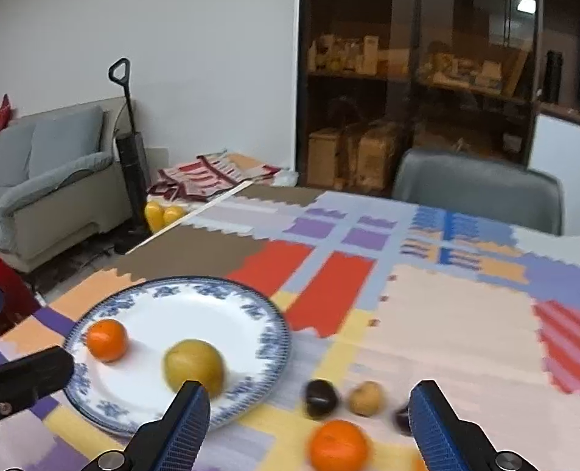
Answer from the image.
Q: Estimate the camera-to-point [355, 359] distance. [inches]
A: ~12.5 inches
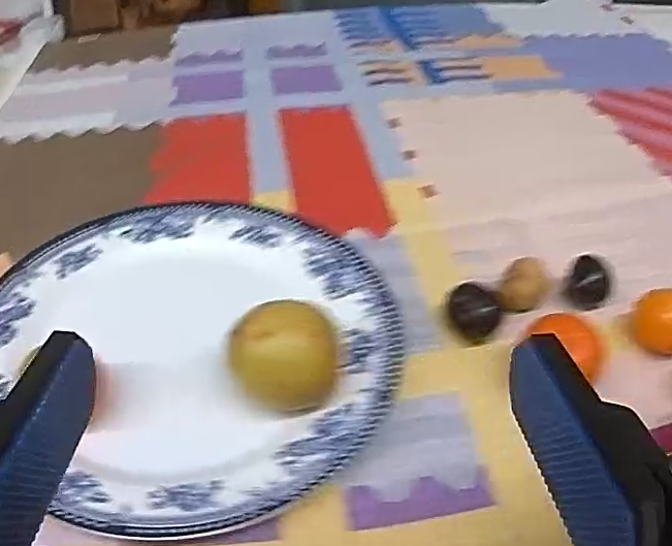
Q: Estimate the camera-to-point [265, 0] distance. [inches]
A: ~50.2 inches
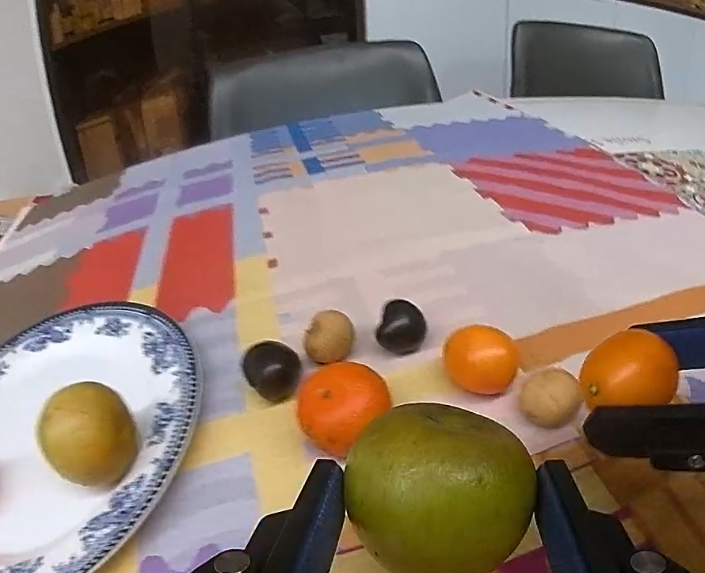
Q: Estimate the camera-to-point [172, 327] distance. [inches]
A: ~11.0 inches
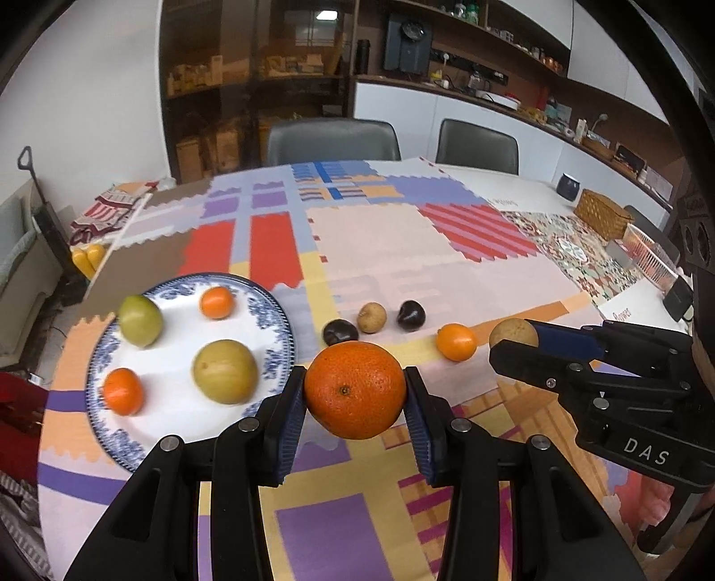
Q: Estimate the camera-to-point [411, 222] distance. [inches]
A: ~16.2 inches
